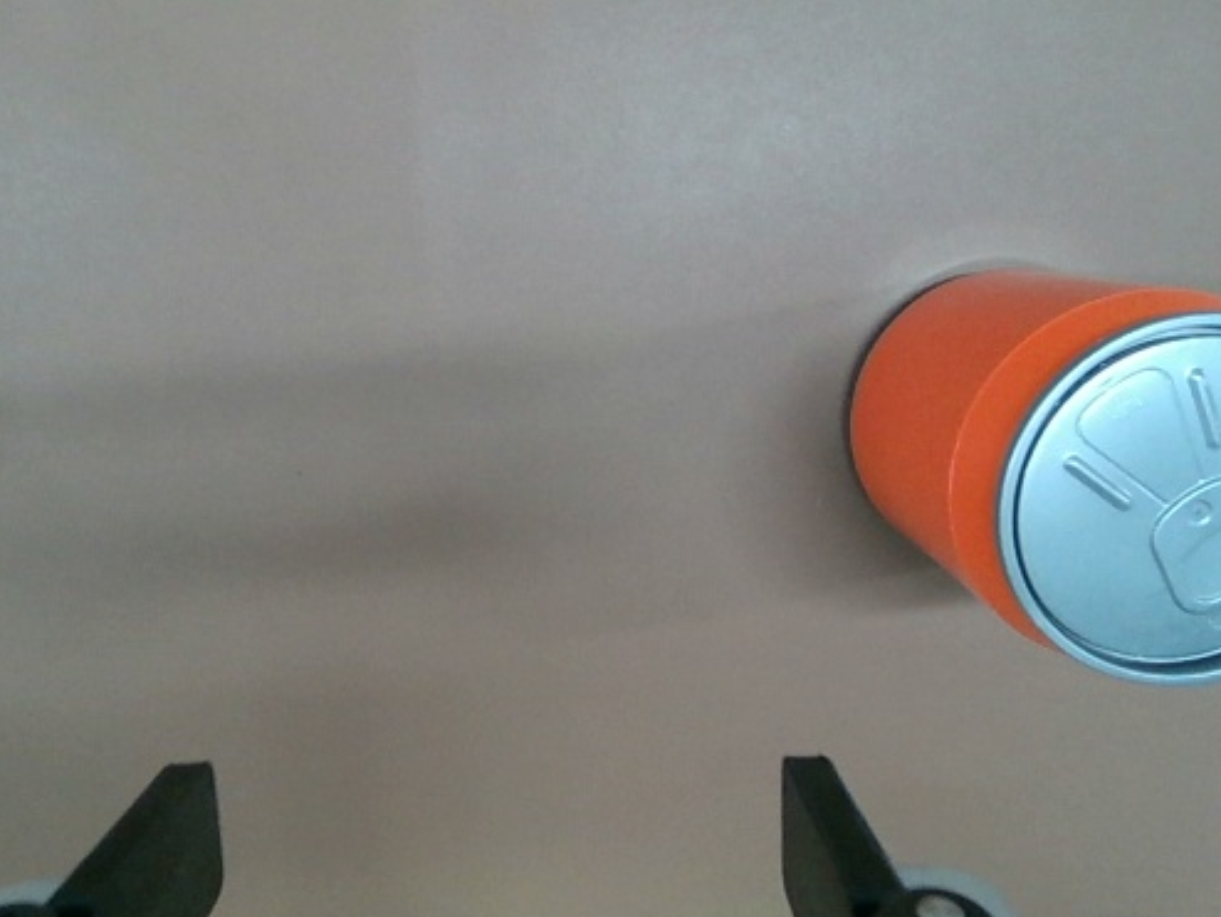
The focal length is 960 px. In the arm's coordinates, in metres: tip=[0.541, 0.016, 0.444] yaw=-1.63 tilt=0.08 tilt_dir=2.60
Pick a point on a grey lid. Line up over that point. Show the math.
Grey lid: at (1177, 480)
Where the gripper would land: (568, 383)
Gap right in the image ~ 0.267 m
Gap up in the image ~ -0.014 m
Image right, in the arm's axes = (cos(yaw), sin(yaw)) = (cos(-1.63), sin(-1.63)) = (-0.059, -0.998)
Image up, in the arm's axes = (-sin(yaw), cos(yaw)) = (0.998, -0.059)
Move = gap right * image right + gap up * image up = 0.267 * (-0.059, -0.998) + (-0.014) * (0.998, -0.059) = (-0.030, -0.266) m
Target = tip + move = (0.541, 0.016) + (-0.030, -0.266) = (0.511, -0.250) m
Length of the move = sqrt((-0.030)**2 + (-0.266)**2) = 0.268 m
Lined up to begin with (within 0.02 m)? 0.268 >= 0.02, so no
